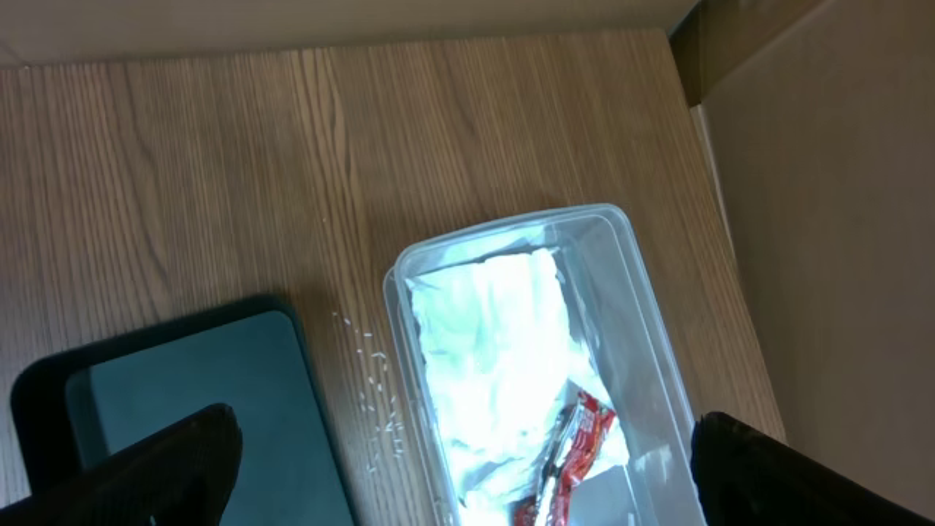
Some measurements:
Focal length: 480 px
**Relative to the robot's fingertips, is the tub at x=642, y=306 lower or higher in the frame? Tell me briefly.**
In the frame, the tub at x=642, y=306 appears higher than the robot's fingertips.

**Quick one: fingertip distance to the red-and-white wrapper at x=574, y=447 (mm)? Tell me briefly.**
337 mm from the fingertips.

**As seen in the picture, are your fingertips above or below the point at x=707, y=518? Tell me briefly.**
The fingertips appear above the point at x=707, y=518 in the picture.

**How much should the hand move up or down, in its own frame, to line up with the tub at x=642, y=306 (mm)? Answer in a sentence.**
The up/down move of the end effector in its own frame that lines it up with the tub at x=642, y=306 is 117 mm down.

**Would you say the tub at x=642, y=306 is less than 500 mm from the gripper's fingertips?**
yes

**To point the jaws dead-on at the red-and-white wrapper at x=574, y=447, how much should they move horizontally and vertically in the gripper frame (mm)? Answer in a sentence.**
Shift 88 mm to the right and 241 mm down.

